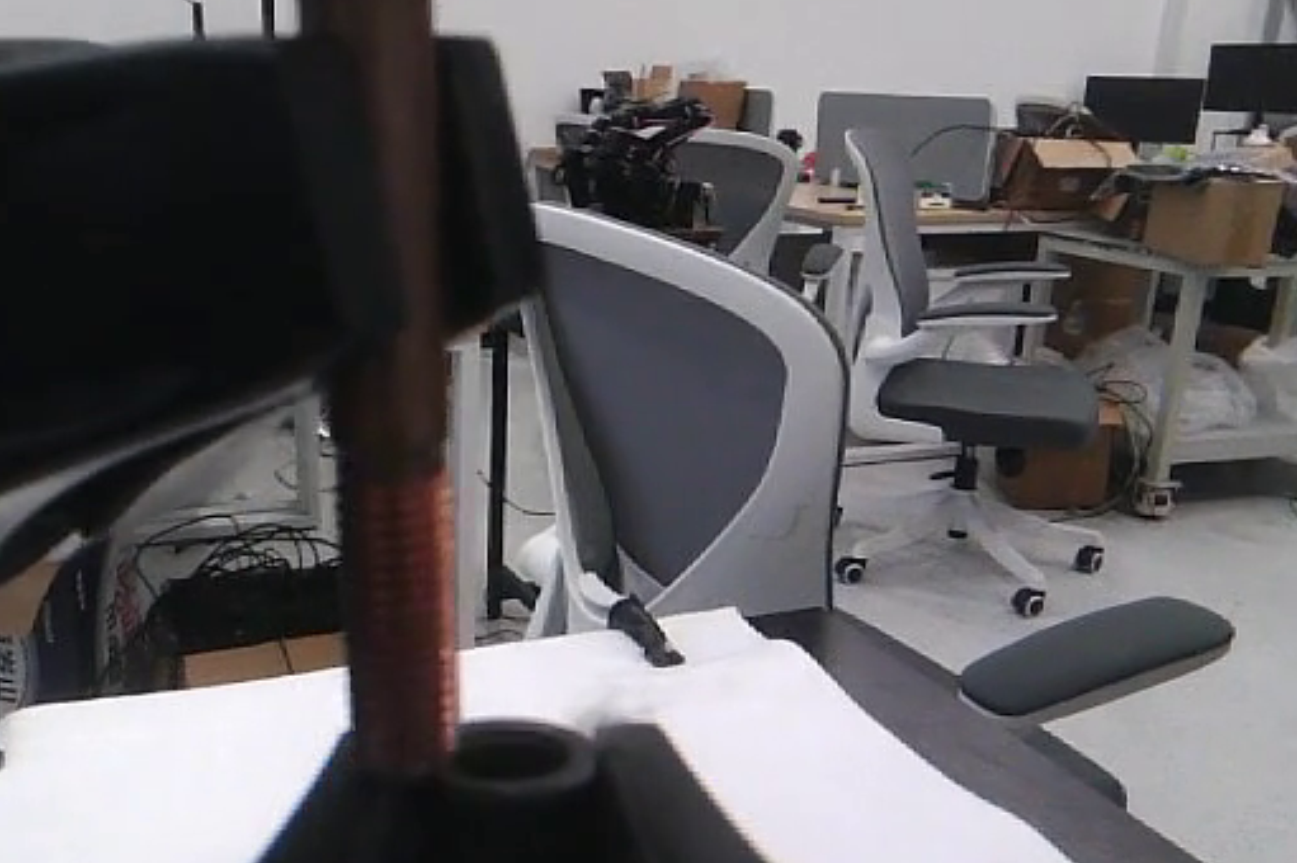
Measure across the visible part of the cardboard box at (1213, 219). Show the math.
True size: about 21.0 cm
Edges: (1210, 266), (1216, 179)
Apparent size = sqrt((1216 - 1210)^2 + (266 - 179)^2) = 87 px
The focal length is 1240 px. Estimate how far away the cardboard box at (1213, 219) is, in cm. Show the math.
Distance from the camera = focal length * true size / apparent size = 1240 * 21.0 / 87 = 299.3 cm
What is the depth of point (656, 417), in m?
1.180
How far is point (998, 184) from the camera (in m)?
3.680
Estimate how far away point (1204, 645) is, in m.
1.039
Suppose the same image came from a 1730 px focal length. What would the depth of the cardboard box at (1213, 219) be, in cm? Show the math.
Distance from the camera = focal length * true size / apparent size = 1730 * 21.0 / 87 = 417.6 cm
